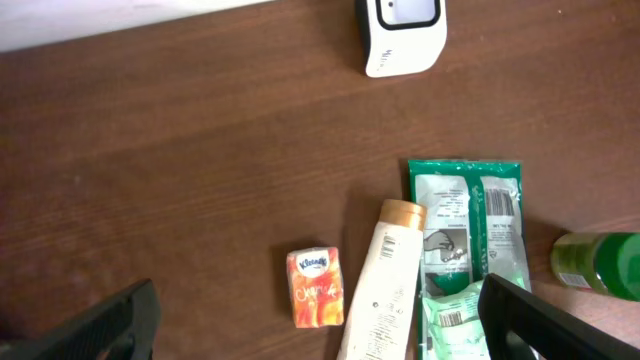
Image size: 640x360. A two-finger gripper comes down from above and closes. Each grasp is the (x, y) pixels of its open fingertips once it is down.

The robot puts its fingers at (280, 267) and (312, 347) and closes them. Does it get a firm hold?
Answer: No

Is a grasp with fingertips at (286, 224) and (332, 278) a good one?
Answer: No

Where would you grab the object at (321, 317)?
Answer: [[279, 290], [349, 279]]

